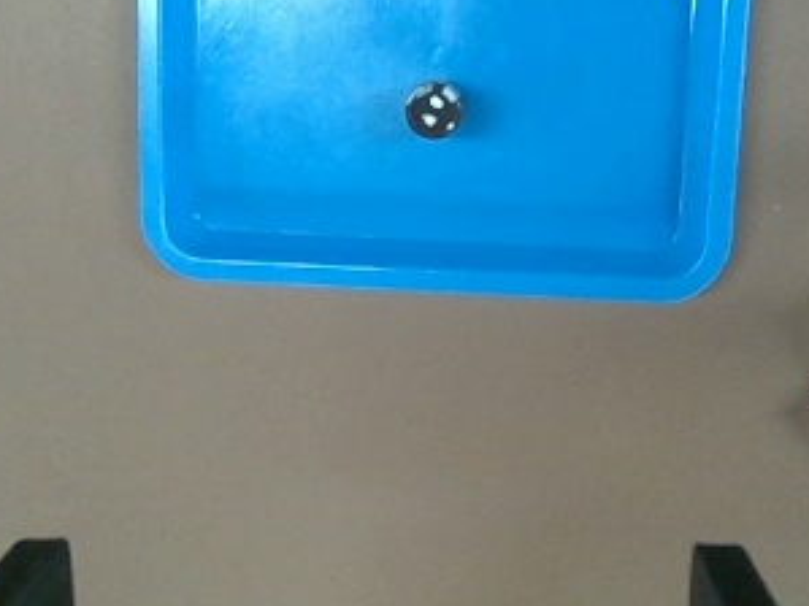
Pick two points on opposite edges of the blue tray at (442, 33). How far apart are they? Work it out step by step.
Physical size ≈ 33.1 cm
Opposite edges: (141, 45), (741, 56)
Apparent size = √((741 - 141)² + (56 - 45)²) = 600 px
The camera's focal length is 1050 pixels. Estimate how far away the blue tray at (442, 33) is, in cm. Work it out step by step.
Distance from the camera = focal length × physical size / apparent size = 1050 × 33.1 / 600 = 57.9 cm
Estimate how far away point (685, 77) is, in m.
0.60
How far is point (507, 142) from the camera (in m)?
0.61
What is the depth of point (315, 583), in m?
0.66
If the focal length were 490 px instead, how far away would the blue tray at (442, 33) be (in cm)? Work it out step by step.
Distance from the camera = focal length × physical size / apparent size = 490 × 33.1 / 600 = 27.0 cm
